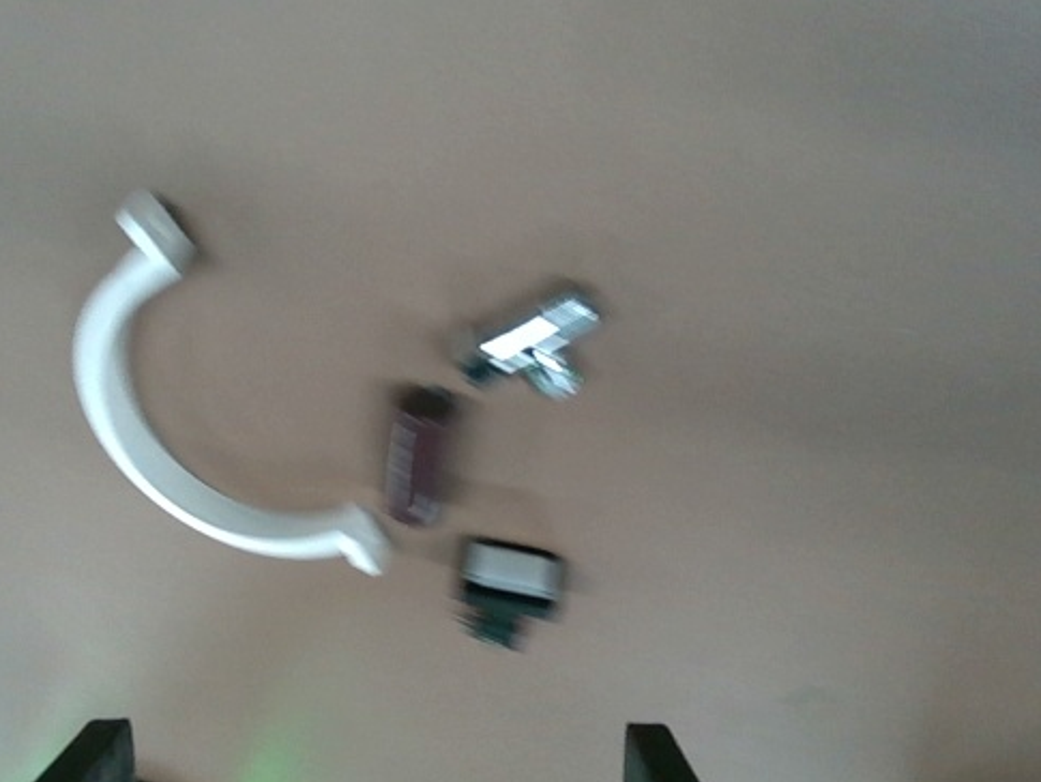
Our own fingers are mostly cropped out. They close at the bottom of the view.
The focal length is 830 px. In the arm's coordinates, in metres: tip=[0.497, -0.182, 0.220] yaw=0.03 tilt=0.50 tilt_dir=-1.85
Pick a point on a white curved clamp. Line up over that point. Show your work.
White curved clamp: pixel (144, 454)
Spot straight below the gripper: (489, 318)
Offset right in the image ≈ -0.169 m
Offset up in the image ≈ -0.076 m
Image right, in the arm's axes = (cos(yaw), sin(yaw)) = (cos(0.03), sin(0.03)) = (1.000, 0.030)
Image up, in the arm's axes = (-sin(yaw), cos(yaw)) = (-0.030, 1.000)
Move = offset right * image right + offset up * image up = -0.169 * (1.000, 0.030) + (-0.076) * (-0.030, 1.000) = (-0.167, -0.081) m
New position = tip + move = (0.497, -0.182) + (-0.167, -0.081) = (0.330, -0.263) m
Distance to move = sqrt((-0.167)^2 + (-0.081)^2) = 0.186 m
Already lined up (within 0.02 m)? 0.186 >= 0.02, so no
